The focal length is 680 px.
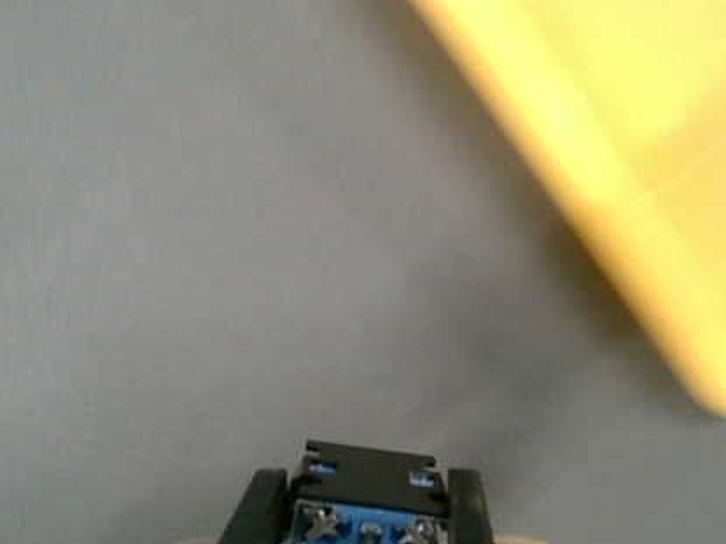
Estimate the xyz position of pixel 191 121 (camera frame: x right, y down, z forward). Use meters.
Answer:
(-0.051, -0.045, 0.206)

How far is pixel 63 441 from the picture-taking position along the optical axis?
22.5 cm

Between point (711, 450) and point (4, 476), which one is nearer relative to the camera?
point (4, 476)

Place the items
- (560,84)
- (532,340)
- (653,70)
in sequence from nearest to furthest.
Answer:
(560,84) < (653,70) < (532,340)

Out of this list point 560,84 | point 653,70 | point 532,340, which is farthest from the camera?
point 532,340

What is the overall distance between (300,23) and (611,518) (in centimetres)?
21.0

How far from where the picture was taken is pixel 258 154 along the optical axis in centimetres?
21.0

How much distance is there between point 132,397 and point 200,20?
120mm

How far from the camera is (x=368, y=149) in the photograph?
21.2 centimetres

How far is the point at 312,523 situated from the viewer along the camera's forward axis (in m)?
0.138

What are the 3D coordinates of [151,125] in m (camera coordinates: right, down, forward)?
(-0.063, -0.044, 0.205)

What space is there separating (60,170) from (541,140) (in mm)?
141

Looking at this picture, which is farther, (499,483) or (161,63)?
(499,483)

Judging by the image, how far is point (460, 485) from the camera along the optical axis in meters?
0.148

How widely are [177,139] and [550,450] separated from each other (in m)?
0.167

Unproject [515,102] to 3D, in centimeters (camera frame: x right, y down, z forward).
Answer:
(4.2, -4.7, 18.4)

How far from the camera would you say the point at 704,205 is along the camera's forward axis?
0.740ft

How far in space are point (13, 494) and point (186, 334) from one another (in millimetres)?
79

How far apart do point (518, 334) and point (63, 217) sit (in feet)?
0.495

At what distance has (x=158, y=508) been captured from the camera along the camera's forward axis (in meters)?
0.234

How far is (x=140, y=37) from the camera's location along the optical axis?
19.9 cm

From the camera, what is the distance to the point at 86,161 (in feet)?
0.675

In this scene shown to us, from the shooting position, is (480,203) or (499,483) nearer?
(480,203)
